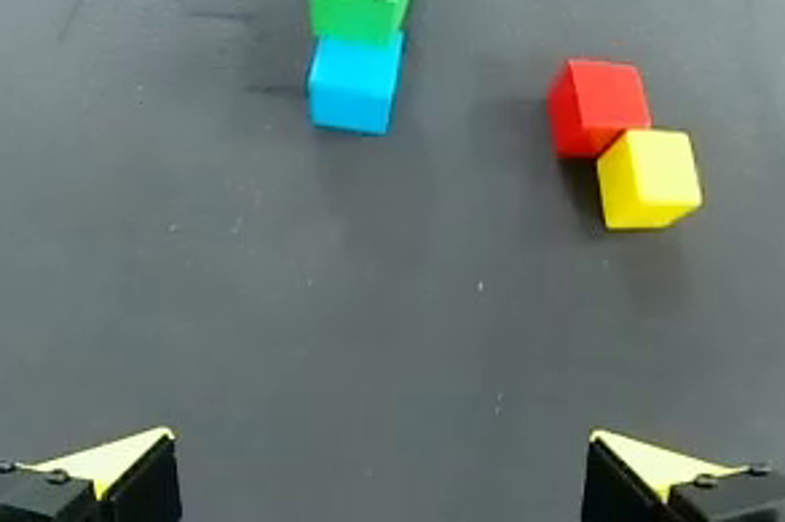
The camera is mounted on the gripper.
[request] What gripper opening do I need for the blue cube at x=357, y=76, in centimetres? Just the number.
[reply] 3.1
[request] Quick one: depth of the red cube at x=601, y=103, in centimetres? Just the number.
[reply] 20.1
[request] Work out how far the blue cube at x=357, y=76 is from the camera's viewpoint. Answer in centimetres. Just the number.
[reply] 19.6
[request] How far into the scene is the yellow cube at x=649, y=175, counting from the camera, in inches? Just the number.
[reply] 7.6
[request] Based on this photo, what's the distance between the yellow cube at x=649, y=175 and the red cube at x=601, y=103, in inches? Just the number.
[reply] 1.3
